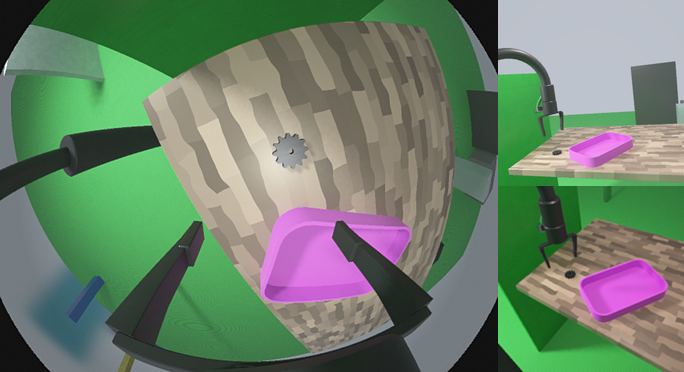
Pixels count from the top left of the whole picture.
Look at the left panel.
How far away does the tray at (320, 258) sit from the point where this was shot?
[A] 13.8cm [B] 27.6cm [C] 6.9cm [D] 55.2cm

B

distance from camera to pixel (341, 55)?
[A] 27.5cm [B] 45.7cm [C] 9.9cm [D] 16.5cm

D

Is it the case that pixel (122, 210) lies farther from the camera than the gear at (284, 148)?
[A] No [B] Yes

B

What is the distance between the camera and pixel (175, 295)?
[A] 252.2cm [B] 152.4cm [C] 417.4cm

B

